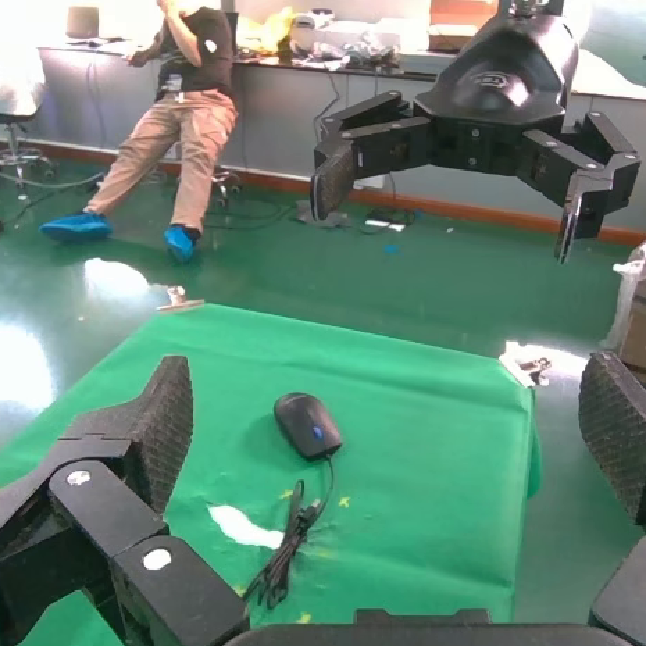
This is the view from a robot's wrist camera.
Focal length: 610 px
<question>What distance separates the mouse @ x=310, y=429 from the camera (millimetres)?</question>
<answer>Approx. 702 millimetres</answer>
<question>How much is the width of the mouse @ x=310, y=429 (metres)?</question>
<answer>Approx. 0.057 metres</answer>
